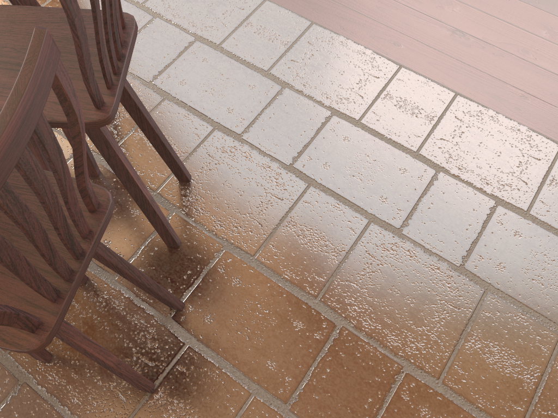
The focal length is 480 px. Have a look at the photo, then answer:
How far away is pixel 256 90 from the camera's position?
7.58 feet

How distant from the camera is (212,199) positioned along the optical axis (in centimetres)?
205

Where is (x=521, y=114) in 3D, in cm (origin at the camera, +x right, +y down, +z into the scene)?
(113, -44, 225)

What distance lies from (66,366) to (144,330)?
0.96 ft

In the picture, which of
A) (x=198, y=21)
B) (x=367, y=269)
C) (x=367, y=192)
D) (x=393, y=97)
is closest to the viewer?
(x=367, y=269)

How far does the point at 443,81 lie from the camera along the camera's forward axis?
234 cm

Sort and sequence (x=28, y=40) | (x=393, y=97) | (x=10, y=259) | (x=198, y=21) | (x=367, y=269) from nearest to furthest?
(x=10, y=259) → (x=28, y=40) → (x=367, y=269) → (x=393, y=97) → (x=198, y=21)

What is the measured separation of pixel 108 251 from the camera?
4.19ft

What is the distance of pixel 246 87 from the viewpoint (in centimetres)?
232

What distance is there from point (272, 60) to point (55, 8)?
1215 mm

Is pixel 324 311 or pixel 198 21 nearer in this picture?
pixel 324 311

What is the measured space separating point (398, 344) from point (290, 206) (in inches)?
27.2

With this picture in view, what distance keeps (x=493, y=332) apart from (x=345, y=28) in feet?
5.32

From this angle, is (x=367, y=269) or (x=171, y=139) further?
(x=171, y=139)

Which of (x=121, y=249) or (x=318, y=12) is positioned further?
(x=318, y=12)

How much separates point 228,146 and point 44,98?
1500 mm

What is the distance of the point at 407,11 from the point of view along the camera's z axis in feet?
8.37

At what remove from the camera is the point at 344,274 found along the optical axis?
6.23 ft

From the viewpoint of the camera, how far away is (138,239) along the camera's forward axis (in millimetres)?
1964

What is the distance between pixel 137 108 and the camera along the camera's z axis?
5.20 feet

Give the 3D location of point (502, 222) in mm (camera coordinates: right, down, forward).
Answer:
(924, 58, 2001)

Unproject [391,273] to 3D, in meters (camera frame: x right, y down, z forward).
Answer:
(0.44, 0.25, 1.90)

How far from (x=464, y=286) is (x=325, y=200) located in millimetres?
645
